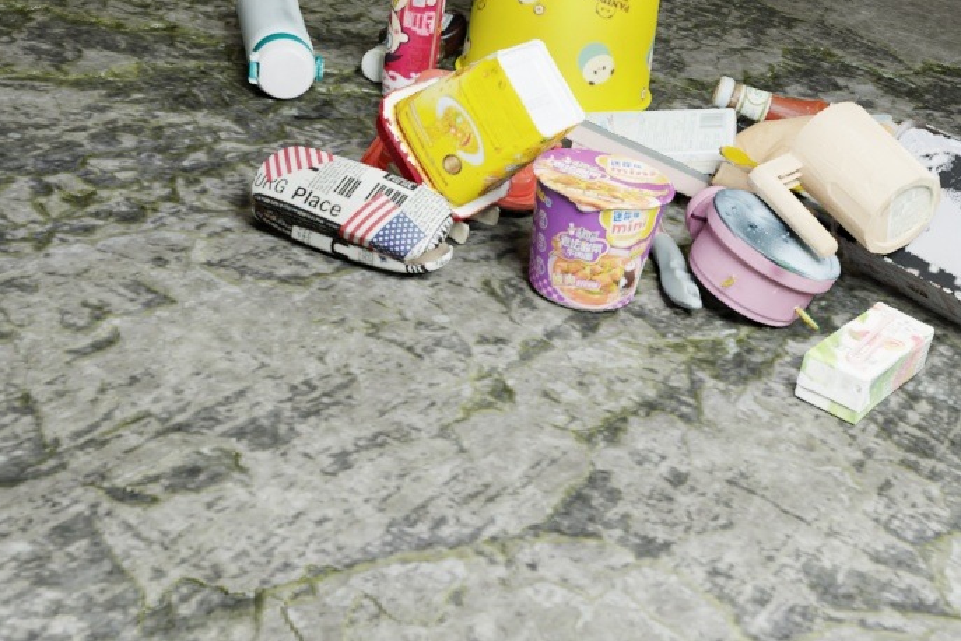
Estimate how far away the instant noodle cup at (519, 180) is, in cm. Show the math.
Endpoints: (380, 120), (533, 206)
Physical size ≈ 16.0 cm
Size in pixels = sqrt((533 - 380)^2 + (206 - 120)^2) = 176 px
Focal length ≈ 1280 px
Depth = focal length * physical size / size in pixels = 1280 * 16.0 / 176 = 116.4 cm
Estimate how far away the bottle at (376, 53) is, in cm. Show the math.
Endpoints: (359, 64), (466, 34)
Physical size ≈ 12.5 cm
Size in pixels = sqrt((466 - 359)^2 + (64 - 34)^2) = 111 px
Depth = focal length * physical size / size in pixels = 1280 * 12.5 / 111 = 144.1 cm
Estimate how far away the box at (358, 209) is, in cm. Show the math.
Endpoints: (255, 174), (456, 246)
Physical size ≈ 16.2 cm
Size in pixels = sqrt((456 - 255)^2 + (246 - 174)^2) = 214 px
Depth = focal length * physical size / size in pixels = 1280 * 16.2 / 214 = 96.9 cm
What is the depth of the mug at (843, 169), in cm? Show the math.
Endpoints: (795, 133), (907, 244)
Physical size ≈ 12.9 cm
Size in pixels = sqrt((907 - 795)^2 + (244 - 133)^2) = 158 px
Depth = focal length * physical size / size in pixels = 1280 * 12.9 / 158 = 104.5 cm
